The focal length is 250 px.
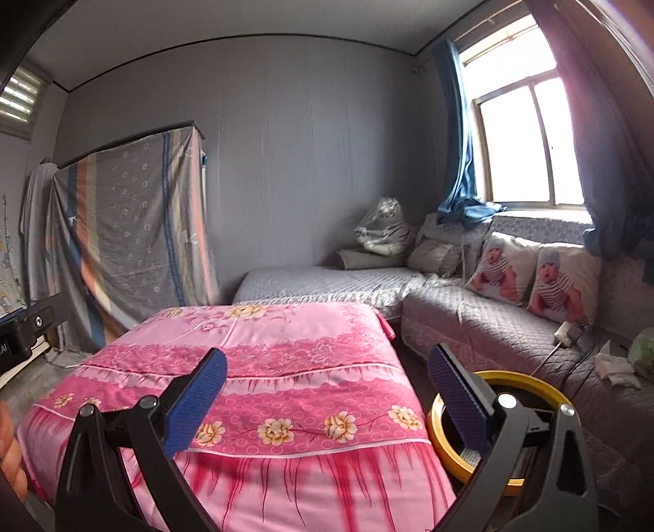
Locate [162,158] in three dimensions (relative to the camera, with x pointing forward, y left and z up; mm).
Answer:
(1298, 1129, 817)

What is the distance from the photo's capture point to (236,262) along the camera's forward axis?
2.06 m

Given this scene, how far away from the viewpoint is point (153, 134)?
4.093 feet

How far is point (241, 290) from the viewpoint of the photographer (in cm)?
143.1

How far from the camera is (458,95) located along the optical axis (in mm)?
1489

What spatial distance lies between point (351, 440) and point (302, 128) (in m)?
2.33

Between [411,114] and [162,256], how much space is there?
2690 mm

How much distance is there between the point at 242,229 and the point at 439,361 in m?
2.13

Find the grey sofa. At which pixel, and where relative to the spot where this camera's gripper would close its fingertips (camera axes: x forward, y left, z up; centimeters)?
(490, 327), offset (64.9, -60.3, -14.5)

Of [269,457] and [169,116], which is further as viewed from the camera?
[169,116]

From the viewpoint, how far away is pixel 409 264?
78.29 inches

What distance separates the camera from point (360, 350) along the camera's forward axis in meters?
0.47

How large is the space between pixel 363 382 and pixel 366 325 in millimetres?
231

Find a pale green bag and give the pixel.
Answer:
(643, 352)

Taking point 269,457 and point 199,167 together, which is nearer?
point 269,457

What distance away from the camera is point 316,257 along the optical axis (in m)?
2.23

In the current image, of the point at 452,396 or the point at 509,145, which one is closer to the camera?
the point at 452,396

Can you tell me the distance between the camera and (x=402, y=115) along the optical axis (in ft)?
7.08

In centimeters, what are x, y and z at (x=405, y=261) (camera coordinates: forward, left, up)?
(210.0, -67.0, 14.4)
